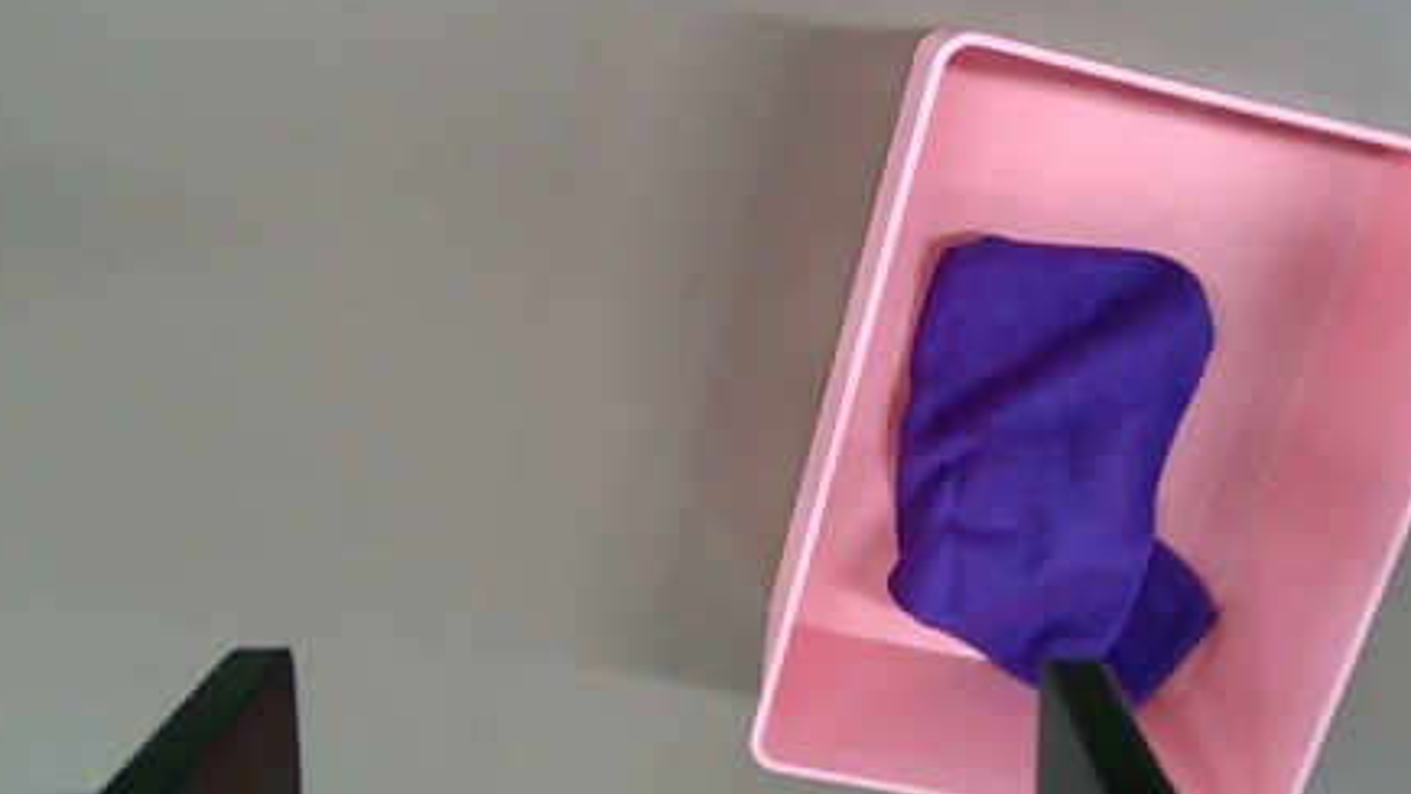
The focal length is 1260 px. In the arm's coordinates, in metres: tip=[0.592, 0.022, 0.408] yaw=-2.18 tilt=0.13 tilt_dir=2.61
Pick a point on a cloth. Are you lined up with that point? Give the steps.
Cloth: at (1058, 359)
Where the gripper would land: (722, 140)
Offset right in the picture: about 0.151 m
Offset up in the picture: about -0.101 m
Picture right, in the arm's axes = (cos(yaw), sin(yaw)) = (cos(-2.18), sin(-2.18)) = (-0.572, -0.820)
Picture up, in the arm's axes = (-sin(yaw), cos(yaw)) = (0.820, -0.572)
Move = offset right * picture right + offset up * picture up = 0.151 * (-0.572, -0.820) + (-0.101) * (0.820, -0.572) = (-0.169, -0.066) m
New position = tip + move = (0.592, 0.022) + (-0.169, -0.066) = (0.423, -0.044) m
Length of the move = sqrt((-0.169)^2 + (-0.066)^2) = 0.181 m
Lined up (within 0.02 m)? 0.181 >= 0.02, so no
